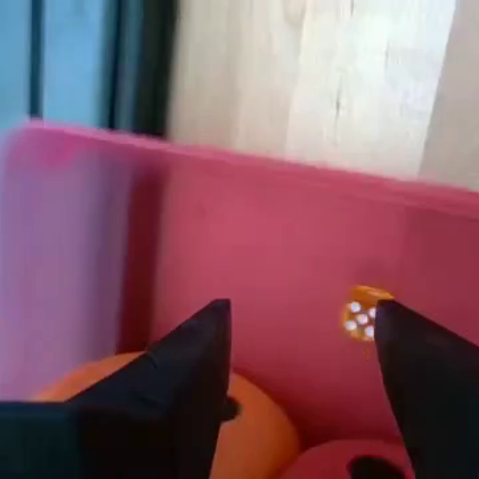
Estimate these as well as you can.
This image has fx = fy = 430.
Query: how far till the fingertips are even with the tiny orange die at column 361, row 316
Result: Measured along the approach axis, the fingertips are short of the tiny orange die at column 361, row 316 by 3.5 centimeters.
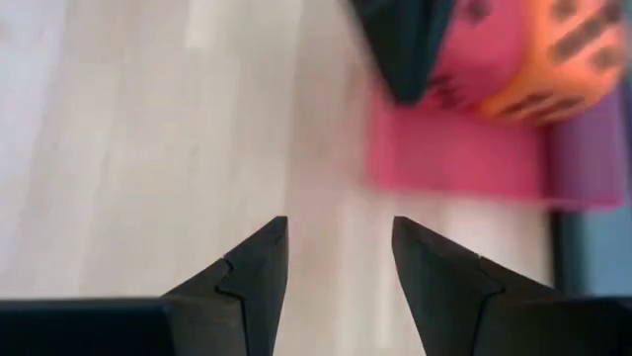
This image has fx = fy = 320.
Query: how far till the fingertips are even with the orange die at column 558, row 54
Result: Measured along the approach axis, the fingertips are short of the orange die at column 558, row 54 by 14.2 centimeters.
